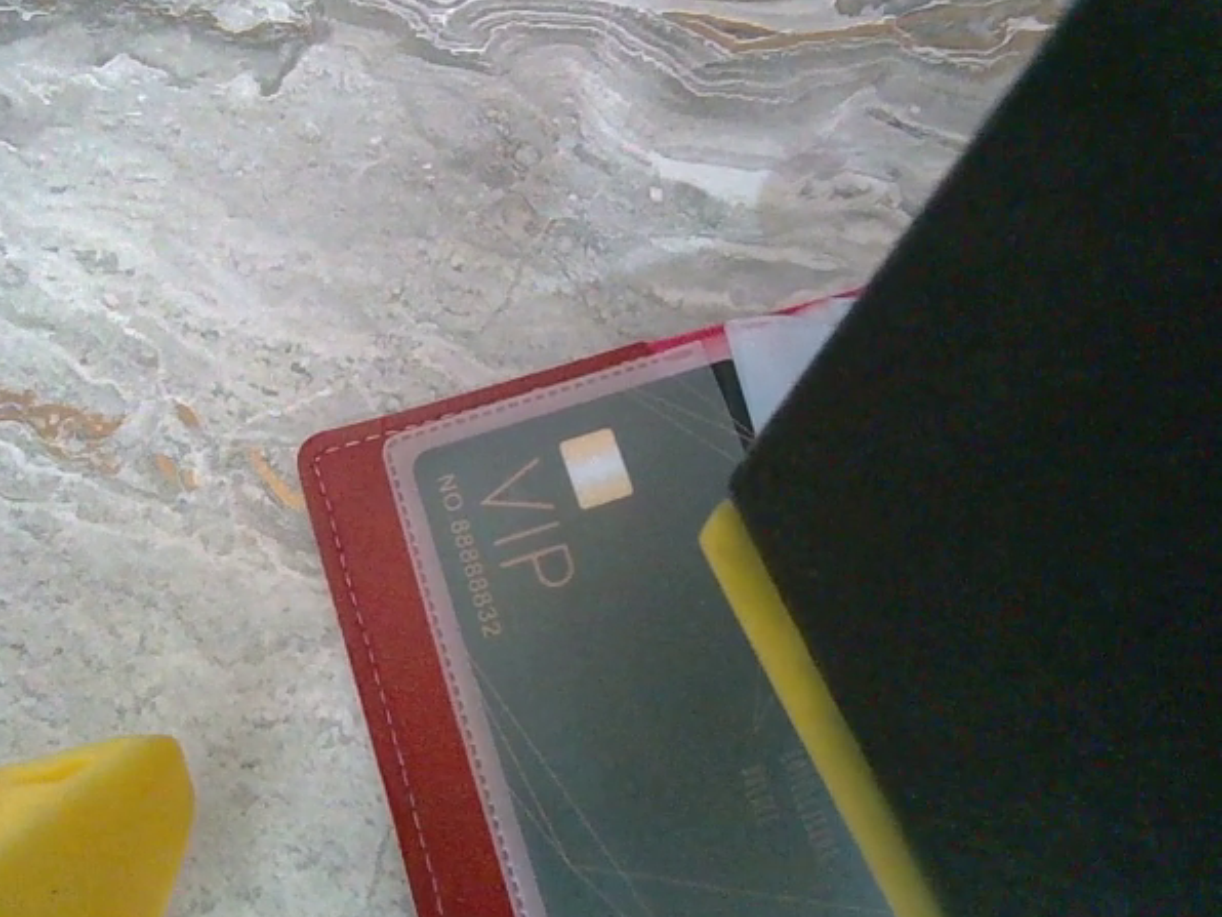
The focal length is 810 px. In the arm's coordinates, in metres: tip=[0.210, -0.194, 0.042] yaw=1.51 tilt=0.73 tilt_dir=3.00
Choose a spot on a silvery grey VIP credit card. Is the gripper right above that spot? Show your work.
Silvery grey VIP credit card: pixel (626, 686)
Going straight down, the gripper lands at: (575, 769)
Offset right in the picture ≈ 0.007 m
Offset up in the picture ≈ 0.011 m
Picture right, in the arm's axes = (cos(yaw), sin(yaw)) = (cos(1.51), sin(1.51)) = (0.061, 0.998)
Picture up, in the arm's axes = (-sin(yaw), cos(yaw)) = (-0.998, 0.061)
Move = offset right * picture right + offset up * picture up = 0.007 * (0.061, 0.998) + 0.011 * (-0.998, 0.061) = (-0.011, 0.008) m
Goal = tip + move = (0.210, -0.194) + (-0.011, 0.008) = (0.199, -0.186) m
Length of the move = sqrt((-0.011)^2 + 0.008^2) = 0.014 m
Lined up (within 0.02 m)? 0.014 < 0.02, so yes
